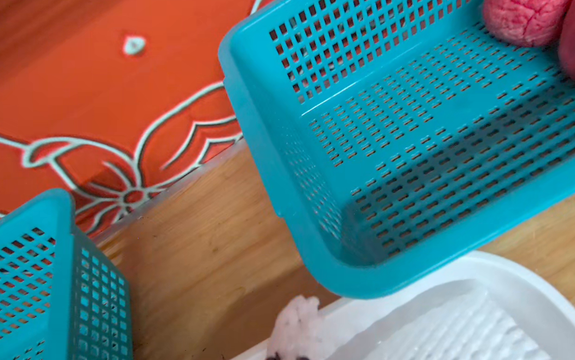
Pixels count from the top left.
> Pixel 464,219 vs pixel 258,237: is the first one nearer the camera?
Yes.
> What is the depth value of pixel 379,16?
Roughly 320 mm.
> What distance separates pixel 68,26 from the camera?
Roughly 259 mm.
